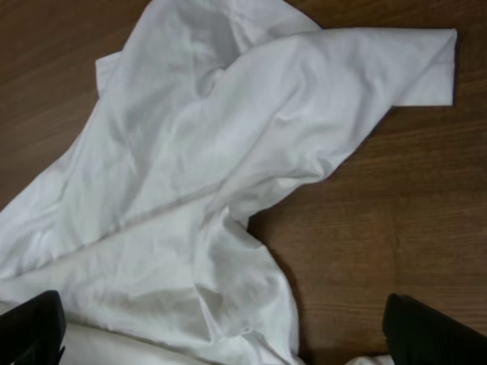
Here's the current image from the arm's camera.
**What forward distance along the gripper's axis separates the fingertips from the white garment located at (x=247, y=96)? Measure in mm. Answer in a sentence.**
The approach depth from the fingertips to the white garment located at (x=247, y=96) is about 184 mm.

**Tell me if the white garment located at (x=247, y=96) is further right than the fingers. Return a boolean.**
True

